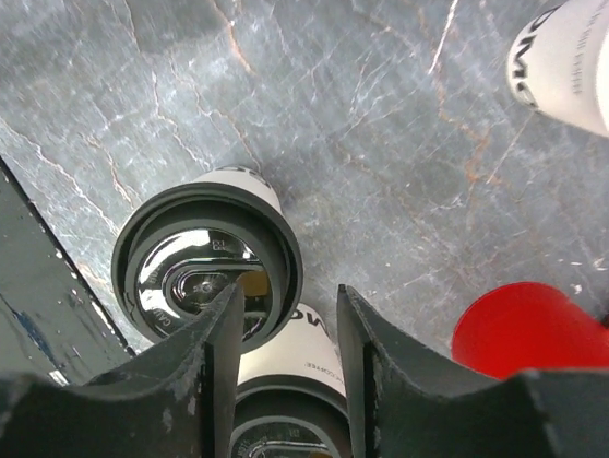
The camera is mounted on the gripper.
Operator: what's the real distance the red cup seen at <533, 326> to the spot at pixel <504, 124>
Robot: 139 mm.
Operator: So how far away from us is the red cup seen at <533, 326> in this picture?
Robot: 291 mm.
Operator: depth check: the spot at pixel <480, 42> vs the spot at pixel <59, 350>, which is farther
Robot: The spot at pixel <59, 350>.
Operator: Find the distance between the spot at pixel <559, 24> and the spot at pixel <480, 42>.
Robot: 58 mm.
